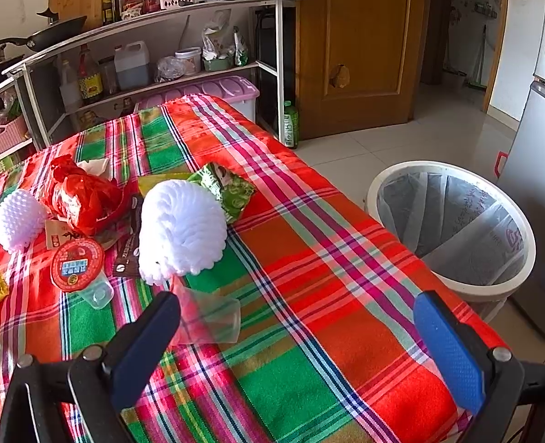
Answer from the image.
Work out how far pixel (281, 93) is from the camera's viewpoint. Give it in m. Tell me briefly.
The camera is separated from pixel (281, 93) by 1.072 m.
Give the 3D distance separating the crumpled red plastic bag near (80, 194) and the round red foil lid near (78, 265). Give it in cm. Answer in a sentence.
Measured in 3D, the distance from the crumpled red plastic bag near (80, 194) to the round red foil lid near (78, 265) is 6.6 cm.
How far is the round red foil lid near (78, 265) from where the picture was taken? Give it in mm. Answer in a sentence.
From the viewpoint of this photo, the round red foil lid near (78, 265) is 158 mm away.
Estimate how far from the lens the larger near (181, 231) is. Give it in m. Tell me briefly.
The larger near (181, 231) is at a depth of 0.154 m.
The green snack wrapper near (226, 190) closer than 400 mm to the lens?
Yep.
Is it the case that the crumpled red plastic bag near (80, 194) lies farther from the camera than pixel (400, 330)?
Yep.
